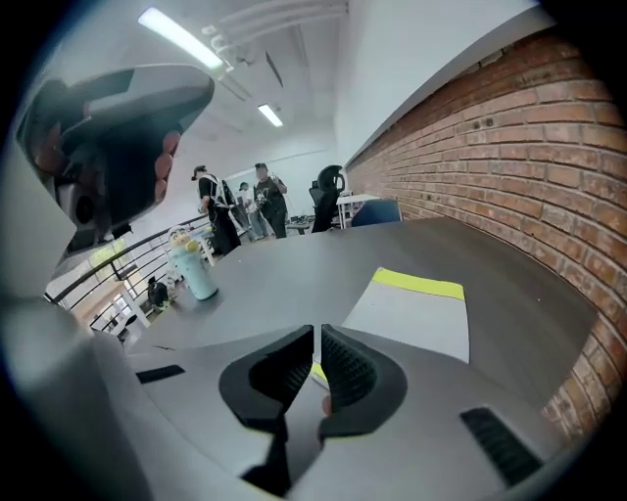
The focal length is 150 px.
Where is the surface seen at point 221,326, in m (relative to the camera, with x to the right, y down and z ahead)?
(-0.199, 0.157, 0.271)

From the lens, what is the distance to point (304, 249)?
0.592m

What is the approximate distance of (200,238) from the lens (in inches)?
76.03

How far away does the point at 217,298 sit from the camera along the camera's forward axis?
0.368m

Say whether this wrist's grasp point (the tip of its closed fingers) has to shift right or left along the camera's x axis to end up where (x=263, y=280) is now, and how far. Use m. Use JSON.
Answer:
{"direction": "left", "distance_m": 0.145}

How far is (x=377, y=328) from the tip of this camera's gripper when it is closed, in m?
0.160

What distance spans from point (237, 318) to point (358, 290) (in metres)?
0.270

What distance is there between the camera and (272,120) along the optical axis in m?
2.936

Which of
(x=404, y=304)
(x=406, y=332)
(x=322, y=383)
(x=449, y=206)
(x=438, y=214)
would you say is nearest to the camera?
(x=322, y=383)

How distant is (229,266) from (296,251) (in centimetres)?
29.0

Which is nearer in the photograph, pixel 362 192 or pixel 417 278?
pixel 417 278

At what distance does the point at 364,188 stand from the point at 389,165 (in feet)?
3.957

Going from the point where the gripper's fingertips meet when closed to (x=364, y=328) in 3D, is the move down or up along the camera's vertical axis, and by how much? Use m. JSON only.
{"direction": "down", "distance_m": 0.065}

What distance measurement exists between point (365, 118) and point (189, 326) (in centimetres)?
199.2

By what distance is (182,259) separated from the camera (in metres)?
0.314

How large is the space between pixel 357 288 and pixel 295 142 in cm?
501.6

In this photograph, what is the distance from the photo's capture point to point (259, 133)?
3.737m

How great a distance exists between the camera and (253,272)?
1.589 ft

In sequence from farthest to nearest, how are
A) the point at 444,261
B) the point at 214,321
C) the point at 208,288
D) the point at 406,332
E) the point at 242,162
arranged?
the point at 242,162 > the point at 208,288 > the point at 444,261 > the point at 214,321 > the point at 406,332

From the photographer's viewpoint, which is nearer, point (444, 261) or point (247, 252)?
point (444, 261)

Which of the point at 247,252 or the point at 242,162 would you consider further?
the point at 242,162

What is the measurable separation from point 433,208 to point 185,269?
122.1cm

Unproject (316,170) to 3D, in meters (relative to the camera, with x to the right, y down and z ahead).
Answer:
(0.068, -2.566, 4.283)

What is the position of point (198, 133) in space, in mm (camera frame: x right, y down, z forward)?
(-3423, -3532, 3003)

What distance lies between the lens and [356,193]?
10.979ft

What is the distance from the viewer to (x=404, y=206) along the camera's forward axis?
46.48 inches

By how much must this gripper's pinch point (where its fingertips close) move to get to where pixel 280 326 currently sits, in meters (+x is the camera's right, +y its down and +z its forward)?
(-0.056, 0.082, 0.150)
